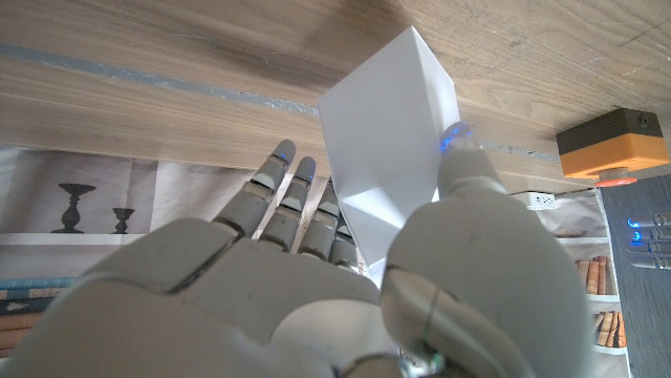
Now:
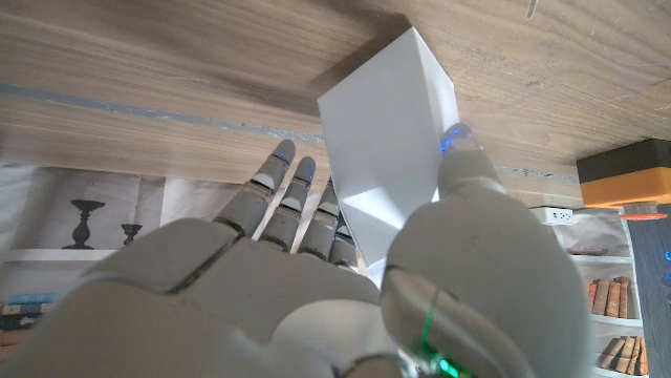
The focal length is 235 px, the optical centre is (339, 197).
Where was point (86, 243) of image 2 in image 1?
[76, 227]
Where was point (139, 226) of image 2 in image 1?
[132, 210]
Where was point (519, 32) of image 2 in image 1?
out of view
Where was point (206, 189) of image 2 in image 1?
[200, 174]
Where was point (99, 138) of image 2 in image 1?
[93, 110]
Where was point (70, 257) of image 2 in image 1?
[60, 242]
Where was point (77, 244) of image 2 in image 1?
[66, 228]
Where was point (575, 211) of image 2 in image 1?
[556, 196]
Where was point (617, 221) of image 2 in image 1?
[594, 203]
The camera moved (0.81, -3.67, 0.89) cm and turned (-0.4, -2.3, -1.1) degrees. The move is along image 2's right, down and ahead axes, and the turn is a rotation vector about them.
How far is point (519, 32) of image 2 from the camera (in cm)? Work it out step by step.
Match in image 1: out of view, so can't triangulate
Estimated depth ~ 14.0 cm
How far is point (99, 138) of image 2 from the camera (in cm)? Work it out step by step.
Match in image 1: (93, 110)
Lens distortion: small, but non-square pixels can throw off triangulation
Estimated depth ~ 28.1 cm
